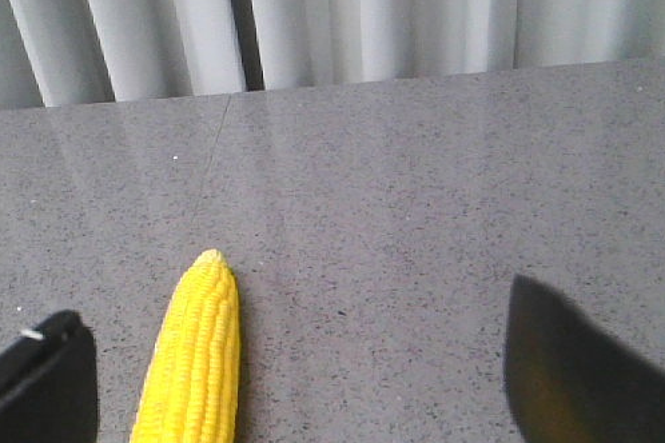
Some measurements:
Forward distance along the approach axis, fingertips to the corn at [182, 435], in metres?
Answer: Approximately 0.155 metres.
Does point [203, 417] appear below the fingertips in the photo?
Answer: Yes.
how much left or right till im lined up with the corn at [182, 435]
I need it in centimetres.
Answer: That's 5.7 centimetres to the left.
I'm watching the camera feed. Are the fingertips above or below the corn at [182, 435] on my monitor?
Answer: In the picture, the fingertips are above the corn at [182, 435].
